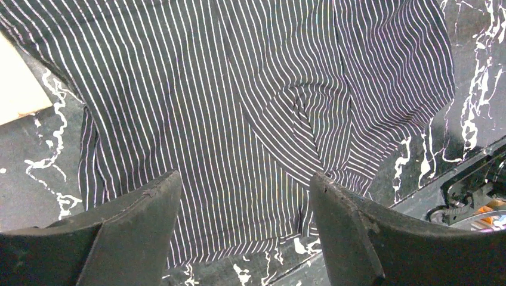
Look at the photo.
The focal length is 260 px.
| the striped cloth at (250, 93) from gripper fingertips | 8.2 centimeters |
